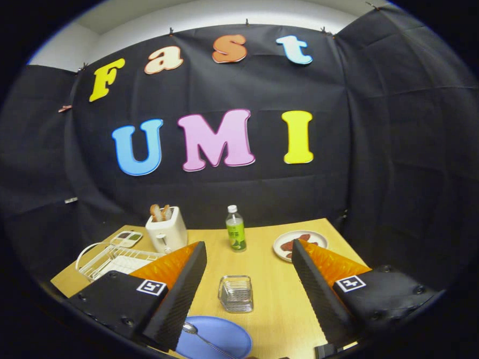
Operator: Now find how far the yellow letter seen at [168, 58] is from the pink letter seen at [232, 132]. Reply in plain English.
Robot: In the real scene, the pink letter seen at [232, 132] and the yellow letter seen at [168, 58] are separated by 0.656 metres, point to point.
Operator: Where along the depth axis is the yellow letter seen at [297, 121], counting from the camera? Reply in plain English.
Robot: The yellow letter seen at [297, 121] sits 0.835 metres from the camera.
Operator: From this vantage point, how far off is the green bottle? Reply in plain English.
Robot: The z-distance from the camera to the green bottle is 0.578 metres.
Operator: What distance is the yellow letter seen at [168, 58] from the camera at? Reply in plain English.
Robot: From the lens, the yellow letter seen at [168, 58] is about 0.707 metres away.
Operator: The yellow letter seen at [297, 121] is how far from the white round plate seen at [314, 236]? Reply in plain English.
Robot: Measured in 3D, the distance from the white round plate seen at [314, 236] to the yellow letter seen at [297, 121] is 0.629 metres.
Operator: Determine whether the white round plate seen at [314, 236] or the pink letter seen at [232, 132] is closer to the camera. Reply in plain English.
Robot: Between the white round plate seen at [314, 236] and the pink letter seen at [232, 132], the one more in the foreground is the white round plate.
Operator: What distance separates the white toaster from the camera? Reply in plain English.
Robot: Measured from the camera, the white toaster is 0.552 metres away.
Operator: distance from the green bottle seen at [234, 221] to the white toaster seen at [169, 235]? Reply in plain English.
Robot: As the crow flies, the green bottle seen at [234, 221] to the white toaster seen at [169, 235] is 0.247 metres.
